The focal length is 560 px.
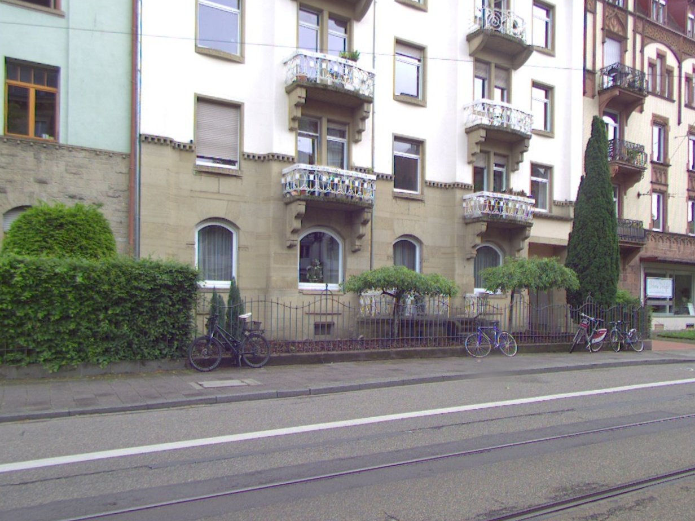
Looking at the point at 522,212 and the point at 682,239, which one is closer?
the point at 522,212

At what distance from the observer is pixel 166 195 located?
16.4 metres

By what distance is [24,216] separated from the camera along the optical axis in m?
10.6

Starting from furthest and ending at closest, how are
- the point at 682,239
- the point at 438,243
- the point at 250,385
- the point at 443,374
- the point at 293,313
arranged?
the point at 682,239, the point at 438,243, the point at 293,313, the point at 443,374, the point at 250,385

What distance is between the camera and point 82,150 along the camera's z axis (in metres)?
15.4

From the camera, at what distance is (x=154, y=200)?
16089 millimetres

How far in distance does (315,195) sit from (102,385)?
10.2 metres

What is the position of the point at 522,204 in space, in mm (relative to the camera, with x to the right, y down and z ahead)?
(7055, -2136, 22661)

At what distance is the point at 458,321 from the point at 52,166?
12646 mm

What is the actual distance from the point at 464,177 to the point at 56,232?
15824mm

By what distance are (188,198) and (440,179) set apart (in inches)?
391

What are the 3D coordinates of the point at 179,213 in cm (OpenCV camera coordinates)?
(-505, -133, 1674)

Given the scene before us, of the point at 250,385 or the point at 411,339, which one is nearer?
the point at 250,385

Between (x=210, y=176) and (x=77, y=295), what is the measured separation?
26.9 feet

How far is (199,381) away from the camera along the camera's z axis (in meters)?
9.03

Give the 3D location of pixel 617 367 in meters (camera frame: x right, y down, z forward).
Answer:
(6.19, 2.36, 12.66)

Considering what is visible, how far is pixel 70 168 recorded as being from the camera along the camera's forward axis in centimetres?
1514

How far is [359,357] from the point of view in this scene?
41.0 ft

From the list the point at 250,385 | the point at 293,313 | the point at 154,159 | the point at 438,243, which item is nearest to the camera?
the point at 250,385

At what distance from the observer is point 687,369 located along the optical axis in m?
12.4

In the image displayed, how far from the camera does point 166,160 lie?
54.2ft

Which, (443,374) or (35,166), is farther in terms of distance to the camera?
(35,166)

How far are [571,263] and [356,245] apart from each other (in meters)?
7.27
